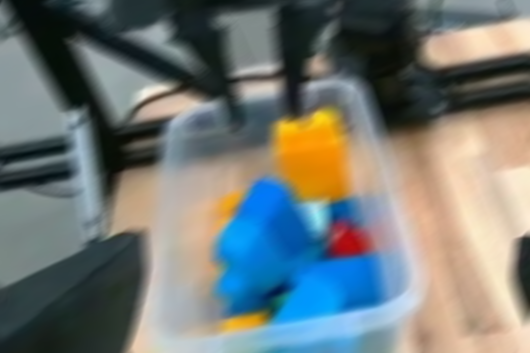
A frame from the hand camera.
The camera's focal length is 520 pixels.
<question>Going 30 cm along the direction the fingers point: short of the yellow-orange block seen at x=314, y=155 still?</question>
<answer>Yes.</answer>
